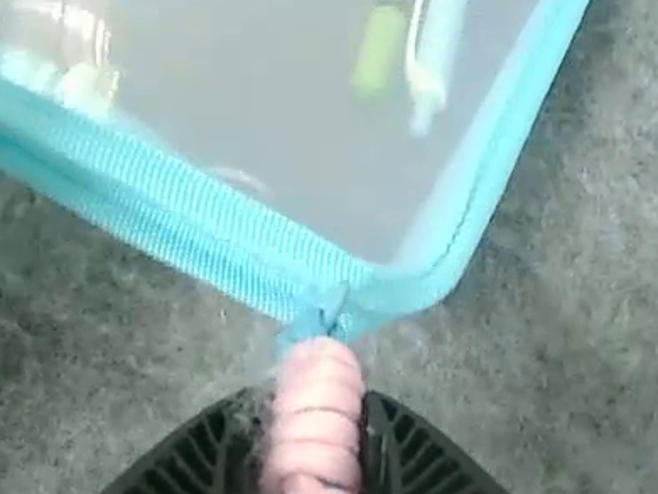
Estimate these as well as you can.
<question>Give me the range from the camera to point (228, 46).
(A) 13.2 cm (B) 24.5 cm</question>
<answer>(B) 24.5 cm</answer>
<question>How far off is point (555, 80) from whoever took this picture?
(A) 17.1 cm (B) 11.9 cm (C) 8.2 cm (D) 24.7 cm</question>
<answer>(D) 24.7 cm</answer>
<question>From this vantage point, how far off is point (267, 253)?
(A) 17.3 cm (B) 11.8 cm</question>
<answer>(A) 17.3 cm</answer>
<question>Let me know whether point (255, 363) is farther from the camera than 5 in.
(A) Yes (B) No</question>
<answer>(A) Yes</answer>
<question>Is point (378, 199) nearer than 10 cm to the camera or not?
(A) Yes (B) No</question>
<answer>(B) No</answer>
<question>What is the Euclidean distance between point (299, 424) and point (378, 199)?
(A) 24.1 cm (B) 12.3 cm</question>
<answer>(B) 12.3 cm</answer>
